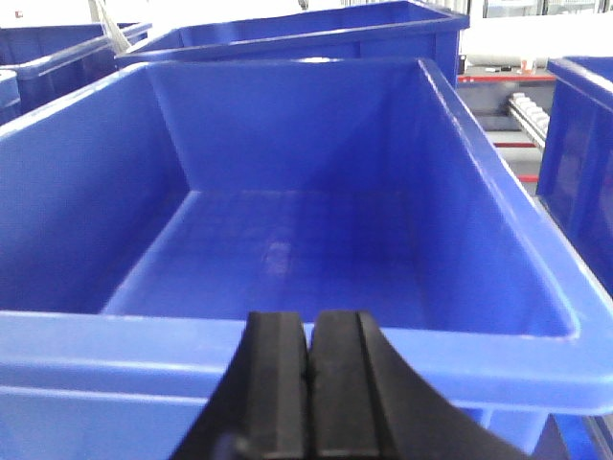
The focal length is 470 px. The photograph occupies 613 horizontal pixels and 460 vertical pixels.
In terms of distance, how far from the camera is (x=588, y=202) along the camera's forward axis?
1.529 ft

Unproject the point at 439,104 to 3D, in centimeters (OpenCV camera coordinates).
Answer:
(11.1, -9.0, 39.6)

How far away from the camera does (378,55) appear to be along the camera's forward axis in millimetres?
648

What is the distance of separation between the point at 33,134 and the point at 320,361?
0.36 metres

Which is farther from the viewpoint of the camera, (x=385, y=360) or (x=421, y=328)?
(x=421, y=328)

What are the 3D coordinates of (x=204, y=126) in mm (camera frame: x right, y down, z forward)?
(-128, -110, 598)

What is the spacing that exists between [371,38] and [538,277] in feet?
1.69

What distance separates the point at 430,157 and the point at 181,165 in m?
0.34

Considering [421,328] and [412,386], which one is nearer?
[412,386]

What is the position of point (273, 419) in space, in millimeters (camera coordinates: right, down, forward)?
(-5, 32, 73)

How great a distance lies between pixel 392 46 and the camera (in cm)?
64.4

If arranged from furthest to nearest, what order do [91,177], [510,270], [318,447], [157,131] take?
1. [157,131]
2. [91,177]
3. [510,270]
4. [318,447]

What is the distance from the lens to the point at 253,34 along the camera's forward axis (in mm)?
951

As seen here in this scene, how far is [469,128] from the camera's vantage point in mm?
329

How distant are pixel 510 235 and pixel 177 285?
0.33 m

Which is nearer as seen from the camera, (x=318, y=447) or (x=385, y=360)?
(x=318, y=447)

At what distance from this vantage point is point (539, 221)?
221mm

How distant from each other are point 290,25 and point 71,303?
2.355 feet

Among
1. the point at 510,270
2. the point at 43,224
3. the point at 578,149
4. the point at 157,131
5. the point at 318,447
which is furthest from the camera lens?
the point at 157,131

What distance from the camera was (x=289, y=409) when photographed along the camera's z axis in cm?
7.6

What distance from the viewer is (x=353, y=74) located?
0.55 meters

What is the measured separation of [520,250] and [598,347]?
2.38 inches

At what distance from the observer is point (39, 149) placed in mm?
378
